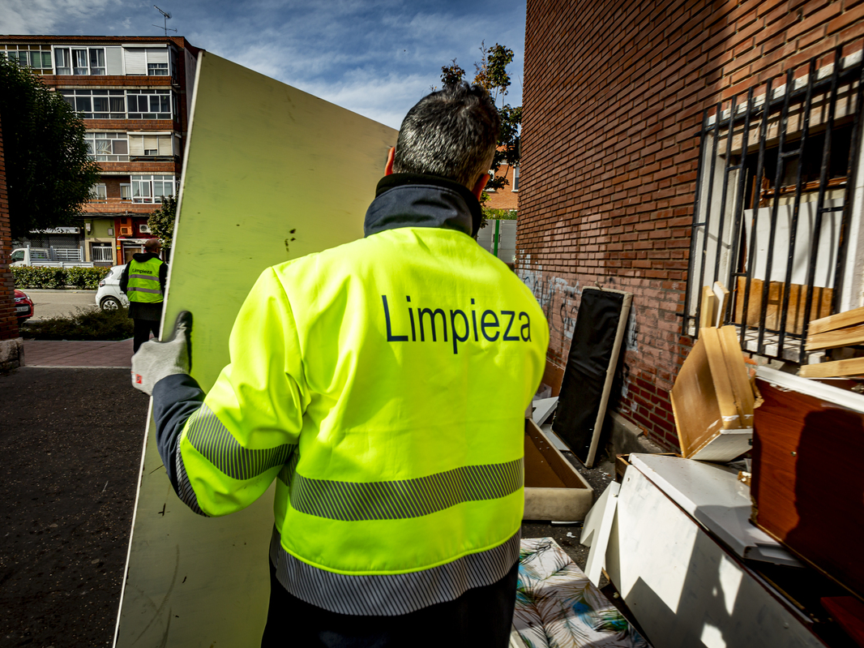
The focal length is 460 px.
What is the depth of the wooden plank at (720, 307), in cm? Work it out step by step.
Endpoints: (718, 281), (719, 327)
True size ≈ 26.7 cm
Apparent size = √((719 − 718)² + (327 − 281)²) = 46 px
Depth = focal length × true size / apparent size = 460 × 26.7 / 46 = 267.0 cm
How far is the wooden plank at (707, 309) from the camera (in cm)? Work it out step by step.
Endpoints: (709, 286), (705, 327)
True size ≈ 24.0 cm
Apparent size = √((709 − 705)² + (327 − 286)²) = 41 px
Depth = focal length × true size / apparent size = 460 × 24.0 / 41 = 269.3 cm
